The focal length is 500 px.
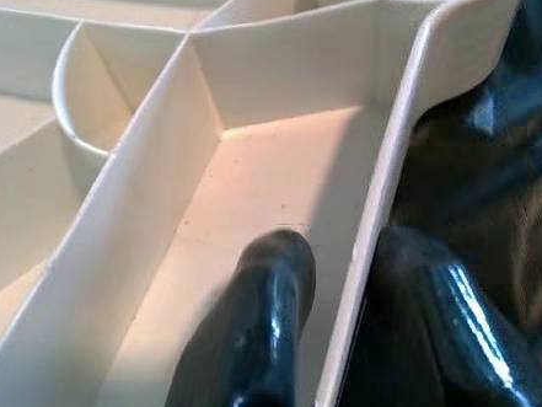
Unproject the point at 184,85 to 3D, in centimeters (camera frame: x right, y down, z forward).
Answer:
(-2.3, -3.1, 13.3)

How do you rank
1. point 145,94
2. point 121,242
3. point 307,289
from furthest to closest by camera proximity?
point 145,94
point 121,242
point 307,289

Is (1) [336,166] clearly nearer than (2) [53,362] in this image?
No

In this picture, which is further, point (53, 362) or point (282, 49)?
point (282, 49)

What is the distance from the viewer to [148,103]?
122 mm

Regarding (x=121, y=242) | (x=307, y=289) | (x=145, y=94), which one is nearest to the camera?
(x=307, y=289)

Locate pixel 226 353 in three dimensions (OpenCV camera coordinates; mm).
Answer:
(-5, 19, 62)

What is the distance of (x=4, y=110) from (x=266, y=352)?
14.3 centimetres

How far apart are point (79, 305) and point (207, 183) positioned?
51 millimetres

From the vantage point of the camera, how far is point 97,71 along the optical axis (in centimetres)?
13.9

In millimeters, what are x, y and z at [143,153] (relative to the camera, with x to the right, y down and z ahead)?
(-30, -12, 120)

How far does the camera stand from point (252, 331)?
0.068 m

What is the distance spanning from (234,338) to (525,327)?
65 mm

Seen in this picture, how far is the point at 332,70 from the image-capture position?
0.140 metres

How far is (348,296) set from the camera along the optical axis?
0.067m

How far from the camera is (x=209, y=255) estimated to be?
0.129 metres

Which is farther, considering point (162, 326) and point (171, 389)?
point (162, 326)

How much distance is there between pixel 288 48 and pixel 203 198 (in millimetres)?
47

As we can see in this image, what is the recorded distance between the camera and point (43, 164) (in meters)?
0.122

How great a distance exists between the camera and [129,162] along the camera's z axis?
11.5 centimetres

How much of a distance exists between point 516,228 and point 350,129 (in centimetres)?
5.7

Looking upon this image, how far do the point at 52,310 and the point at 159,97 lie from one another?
0.056 m

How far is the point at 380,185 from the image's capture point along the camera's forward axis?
0.250 feet
